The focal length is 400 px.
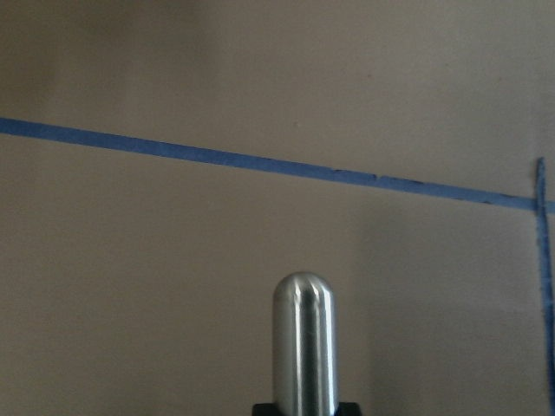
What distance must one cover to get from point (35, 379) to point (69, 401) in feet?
0.07

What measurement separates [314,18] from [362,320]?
0.21m

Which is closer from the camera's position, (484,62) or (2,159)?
(2,159)

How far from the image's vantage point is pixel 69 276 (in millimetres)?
231

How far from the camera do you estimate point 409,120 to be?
29.1 centimetres

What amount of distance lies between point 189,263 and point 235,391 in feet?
0.26

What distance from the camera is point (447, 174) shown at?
0.946 ft

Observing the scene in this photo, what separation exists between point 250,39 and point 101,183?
0.14 metres

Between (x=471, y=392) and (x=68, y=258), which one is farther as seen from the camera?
(x=471, y=392)

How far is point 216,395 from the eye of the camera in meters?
0.23

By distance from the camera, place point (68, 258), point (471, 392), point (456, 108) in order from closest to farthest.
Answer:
point (68, 258) → point (471, 392) → point (456, 108)

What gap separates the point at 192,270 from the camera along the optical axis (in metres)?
0.24

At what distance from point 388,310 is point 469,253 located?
0.240 feet

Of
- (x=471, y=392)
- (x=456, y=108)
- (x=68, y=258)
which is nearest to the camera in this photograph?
(x=68, y=258)

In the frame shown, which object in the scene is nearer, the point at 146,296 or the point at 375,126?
the point at 146,296

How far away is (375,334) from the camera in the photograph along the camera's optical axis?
10.14 inches

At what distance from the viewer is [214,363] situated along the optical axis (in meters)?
0.24

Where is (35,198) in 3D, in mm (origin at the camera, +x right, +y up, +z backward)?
(-142, 7, -236)

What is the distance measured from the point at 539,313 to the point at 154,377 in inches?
10.23

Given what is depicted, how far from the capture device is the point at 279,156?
268 mm

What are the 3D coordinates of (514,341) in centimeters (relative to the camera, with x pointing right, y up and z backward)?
(16.1, -8.9, -27.4)

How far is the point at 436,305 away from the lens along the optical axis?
0.27 m

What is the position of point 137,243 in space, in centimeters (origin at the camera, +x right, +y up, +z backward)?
(-8.4, -2.0, -24.2)
